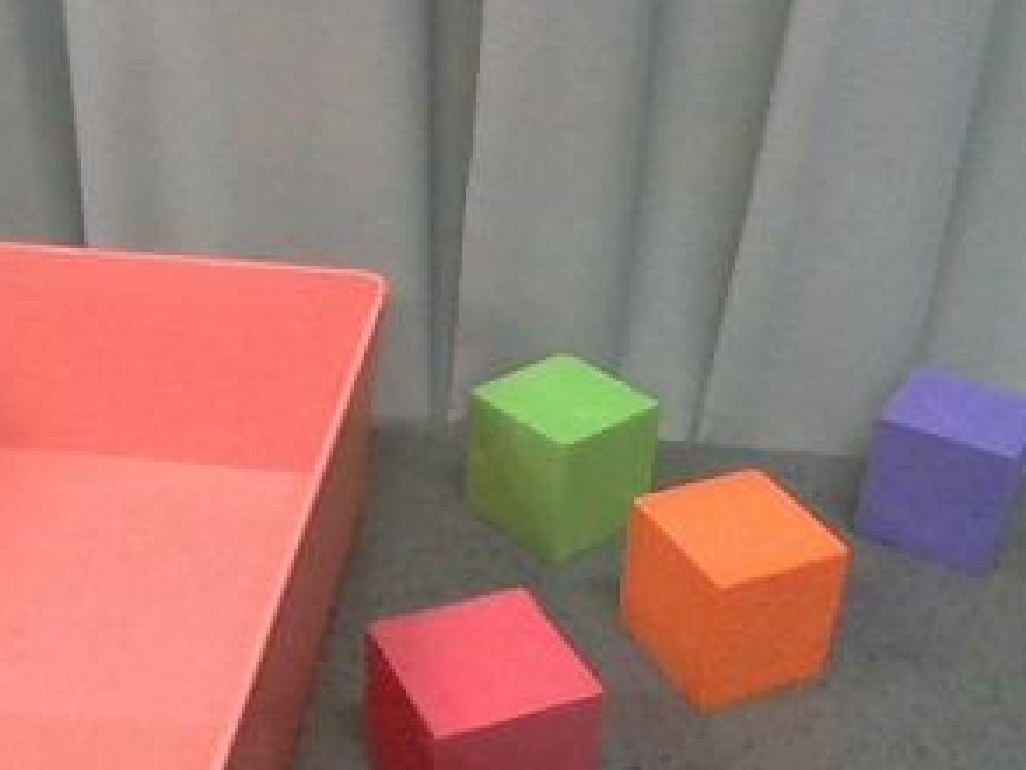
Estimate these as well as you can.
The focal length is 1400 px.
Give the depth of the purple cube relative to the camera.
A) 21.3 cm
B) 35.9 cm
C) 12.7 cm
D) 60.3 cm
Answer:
D
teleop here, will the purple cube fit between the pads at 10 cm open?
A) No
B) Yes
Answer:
B
